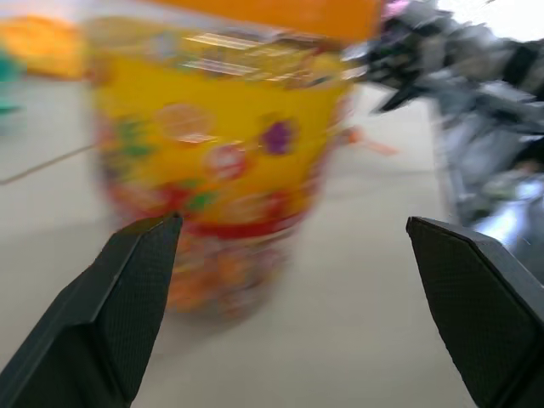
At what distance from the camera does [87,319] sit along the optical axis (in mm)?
54

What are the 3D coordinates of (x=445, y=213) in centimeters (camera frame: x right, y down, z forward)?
(19.6, 0.9, 37.4)

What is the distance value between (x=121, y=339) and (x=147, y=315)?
0.012 meters

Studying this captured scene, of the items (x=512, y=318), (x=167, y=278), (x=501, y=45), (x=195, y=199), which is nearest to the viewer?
(x=512, y=318)

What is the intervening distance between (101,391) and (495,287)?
0.077m

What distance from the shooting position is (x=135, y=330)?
0.223 feet

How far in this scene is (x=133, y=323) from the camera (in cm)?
6.7

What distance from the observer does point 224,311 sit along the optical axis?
0.647 feet

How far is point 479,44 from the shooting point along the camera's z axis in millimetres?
356

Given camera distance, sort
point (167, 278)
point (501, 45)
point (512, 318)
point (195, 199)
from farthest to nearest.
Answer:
point (501, 45) > point (195, 199) > point (167, 278) > point (512, 318)

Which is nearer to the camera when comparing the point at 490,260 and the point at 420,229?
the point at 490,260

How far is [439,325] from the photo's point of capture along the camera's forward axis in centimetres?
8.3

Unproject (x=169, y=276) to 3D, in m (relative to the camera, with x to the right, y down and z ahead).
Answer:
(-0.028, 0.019, 0.091)

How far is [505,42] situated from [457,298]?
0.404 m

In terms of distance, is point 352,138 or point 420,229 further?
point 352,138

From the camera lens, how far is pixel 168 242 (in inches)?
3.53

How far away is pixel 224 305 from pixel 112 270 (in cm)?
13.7

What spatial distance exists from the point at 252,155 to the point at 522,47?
388 millimetres

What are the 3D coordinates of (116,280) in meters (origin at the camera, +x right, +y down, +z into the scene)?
(-0.028, 0.014, 0.062)

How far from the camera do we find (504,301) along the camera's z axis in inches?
2.45

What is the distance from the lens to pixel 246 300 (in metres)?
0.196

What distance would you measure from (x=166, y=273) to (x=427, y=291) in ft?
0.229

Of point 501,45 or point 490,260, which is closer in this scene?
point 490,260
